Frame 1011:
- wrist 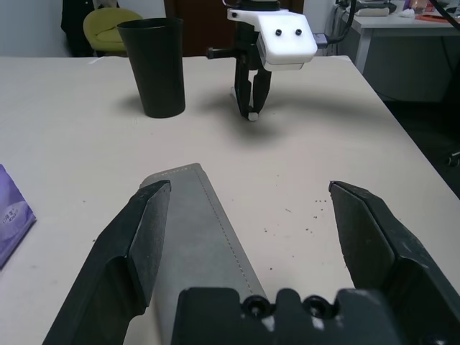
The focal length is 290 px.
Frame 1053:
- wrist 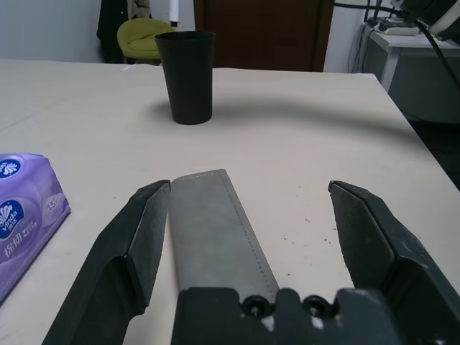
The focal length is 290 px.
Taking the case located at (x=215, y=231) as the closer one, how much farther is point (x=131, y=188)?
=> Approx. 0.094 metres
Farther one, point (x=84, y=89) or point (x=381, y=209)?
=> Point (x=84, y=89)
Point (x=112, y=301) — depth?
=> Approx. 0.076 metres
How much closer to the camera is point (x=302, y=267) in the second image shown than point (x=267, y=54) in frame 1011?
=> 0.050 metres
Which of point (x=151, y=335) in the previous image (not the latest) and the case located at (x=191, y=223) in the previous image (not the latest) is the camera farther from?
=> The case located at (x=191, y=223) in the previous image (not the latest)
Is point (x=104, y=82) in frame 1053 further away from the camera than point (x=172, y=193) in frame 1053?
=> Yes
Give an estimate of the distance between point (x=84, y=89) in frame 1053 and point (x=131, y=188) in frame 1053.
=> Approx. 0.409 metres
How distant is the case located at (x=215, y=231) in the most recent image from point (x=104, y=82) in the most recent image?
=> Approx. 0.565 metres
